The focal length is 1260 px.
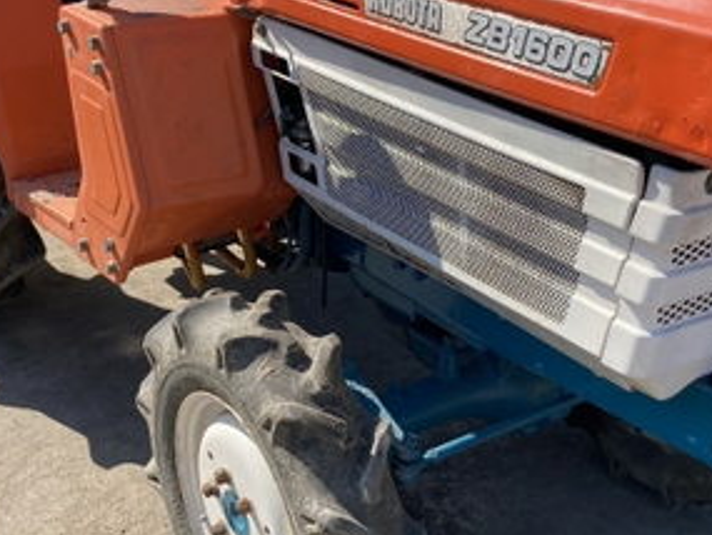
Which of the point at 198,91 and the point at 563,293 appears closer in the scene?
the point at 563,293

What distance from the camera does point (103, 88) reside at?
90.5 inches

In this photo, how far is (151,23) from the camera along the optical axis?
89.6 inches

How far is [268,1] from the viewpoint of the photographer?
2.22 metres

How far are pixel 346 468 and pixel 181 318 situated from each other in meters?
0.44

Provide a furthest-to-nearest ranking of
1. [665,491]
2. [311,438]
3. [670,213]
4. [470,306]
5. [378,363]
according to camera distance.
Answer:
[378,363]
[665,491]
[470,306]
[311,438]
[670,213]

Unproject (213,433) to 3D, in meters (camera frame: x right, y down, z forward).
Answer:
(-0.25, 0.29, 2.24)

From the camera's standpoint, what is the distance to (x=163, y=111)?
230 centimetres

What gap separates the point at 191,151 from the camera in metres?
2.33

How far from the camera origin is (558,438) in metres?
3.04

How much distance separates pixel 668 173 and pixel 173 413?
42.4 inches

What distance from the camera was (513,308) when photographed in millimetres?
1960

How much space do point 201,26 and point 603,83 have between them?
0.92 m

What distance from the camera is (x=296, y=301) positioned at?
3.61m

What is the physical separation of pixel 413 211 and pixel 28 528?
1.17 metres

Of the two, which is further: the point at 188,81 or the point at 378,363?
the point at 378,363

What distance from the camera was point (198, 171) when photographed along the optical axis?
7.69 ft

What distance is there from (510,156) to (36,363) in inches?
72.9

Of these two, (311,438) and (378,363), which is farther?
(378,363)

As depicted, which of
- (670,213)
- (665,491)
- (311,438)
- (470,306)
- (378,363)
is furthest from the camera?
(378,363)

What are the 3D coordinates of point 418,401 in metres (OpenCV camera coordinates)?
(0.12, 0.26, 2.43)

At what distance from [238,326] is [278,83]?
1.71 feet

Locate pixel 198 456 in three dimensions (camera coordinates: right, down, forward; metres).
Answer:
(-0.29, 0.35, 2.32)
